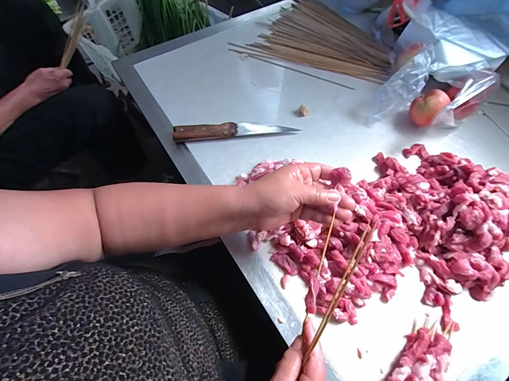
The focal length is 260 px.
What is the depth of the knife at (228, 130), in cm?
50.3
